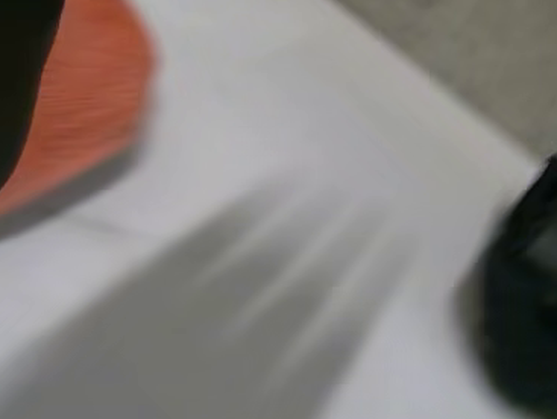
Between the surface at 17,321 and the surface at 70,182, the greater distance from the camera belongs to the surface at 70,182.
In the comparison between the surface at 506,202 and the surface at 516,349, the closer to the camera is the surface at 516,349.
Of the surface at 395,146 and the surface at 254,380, the one in front from the camera's view is the surface at 254,380.
The photo places the surface at 428,190 at a depth of 457mm.
The Euclidean distance from the surface at 428,190 to the surface at 516,349 measures 200mm.
Between the surface at 17,321 and the surface at 254,380, the distance is 89mm.
The surface at 506,202 and the surface at 395,146 sit about 132mm from each other.
